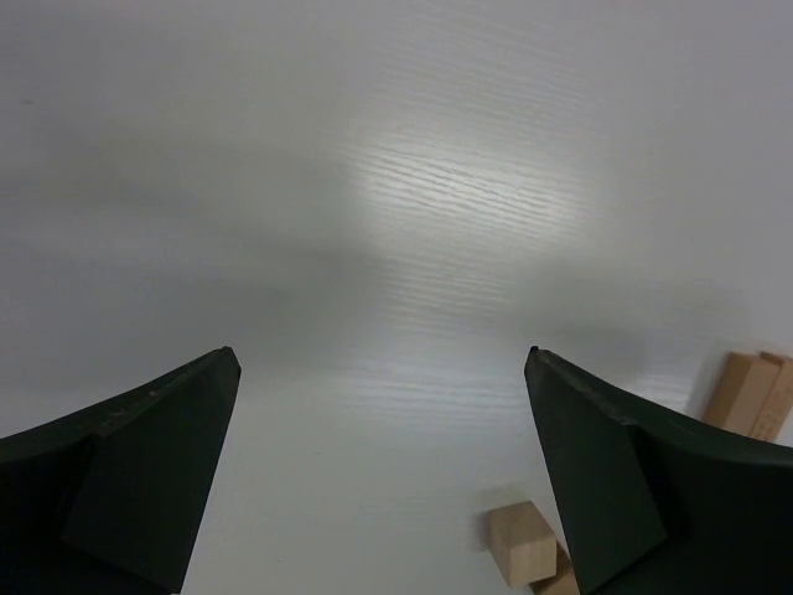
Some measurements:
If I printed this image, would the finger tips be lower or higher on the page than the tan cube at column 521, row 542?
Higher.
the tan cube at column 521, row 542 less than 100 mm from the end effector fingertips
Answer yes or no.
No.
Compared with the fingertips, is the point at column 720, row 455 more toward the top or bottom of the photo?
Bottom.
